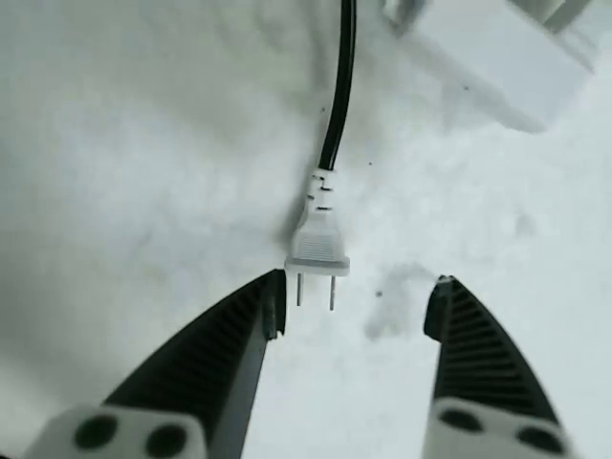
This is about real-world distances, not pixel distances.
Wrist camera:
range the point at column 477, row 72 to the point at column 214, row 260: 4.4 inches
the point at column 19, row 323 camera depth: 7.1 inches
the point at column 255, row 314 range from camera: 4.5 inches
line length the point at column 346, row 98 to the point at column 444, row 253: 2.8 inches
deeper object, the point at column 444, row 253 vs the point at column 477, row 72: the point at column 444, row 253
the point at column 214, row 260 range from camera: 6.6 inches
